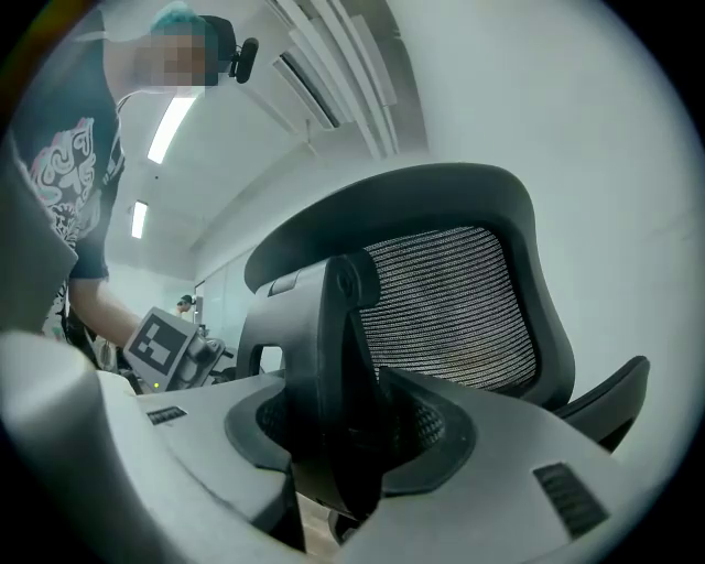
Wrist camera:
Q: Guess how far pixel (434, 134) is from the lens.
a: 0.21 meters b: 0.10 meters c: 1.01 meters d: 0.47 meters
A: c
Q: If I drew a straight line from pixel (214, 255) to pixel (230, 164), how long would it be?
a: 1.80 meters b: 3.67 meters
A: a
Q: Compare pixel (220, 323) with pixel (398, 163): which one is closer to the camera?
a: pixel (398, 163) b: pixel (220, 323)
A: a
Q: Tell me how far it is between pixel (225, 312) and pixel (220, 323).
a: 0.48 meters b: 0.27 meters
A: b
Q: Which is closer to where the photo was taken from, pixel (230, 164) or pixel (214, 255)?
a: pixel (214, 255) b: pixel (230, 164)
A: b
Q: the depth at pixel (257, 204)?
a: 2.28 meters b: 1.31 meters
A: a
